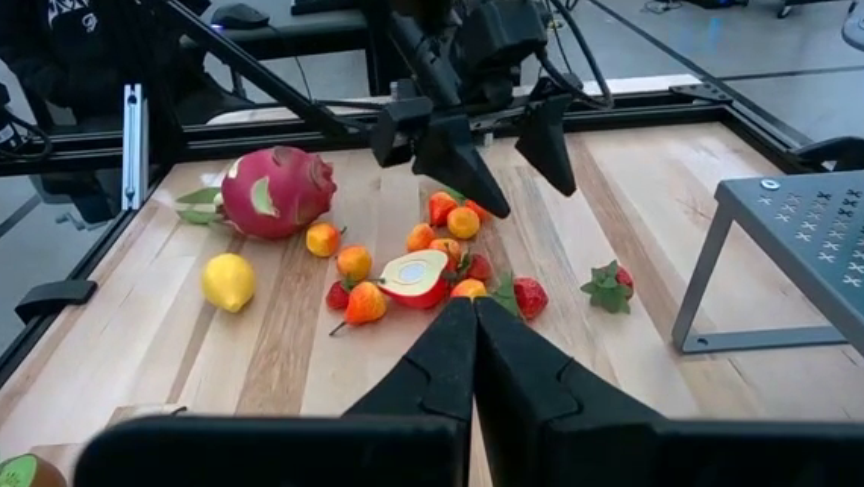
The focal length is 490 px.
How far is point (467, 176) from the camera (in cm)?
35.2
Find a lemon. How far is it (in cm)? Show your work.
Position in the image: (229, 273)
Edge pixels: (228, 254), (228, 310)
Span in pixels = 310 - 254 = 56 px
True span ≈ 4.7 cm
Depth = focal length × true span / span in pixels = 490 × 4.7 / 56 = 41.1 cm
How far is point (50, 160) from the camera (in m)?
0.65
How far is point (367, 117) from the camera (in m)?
0.68
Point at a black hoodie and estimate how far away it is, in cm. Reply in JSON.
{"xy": [47, 40], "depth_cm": 105.7}
